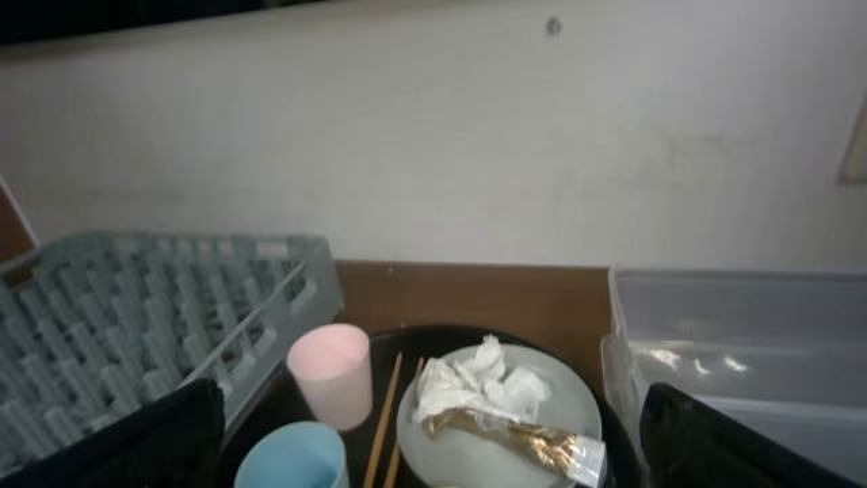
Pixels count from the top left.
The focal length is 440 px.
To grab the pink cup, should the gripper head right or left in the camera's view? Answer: Left
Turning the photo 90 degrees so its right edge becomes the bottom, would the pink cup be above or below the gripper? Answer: Above
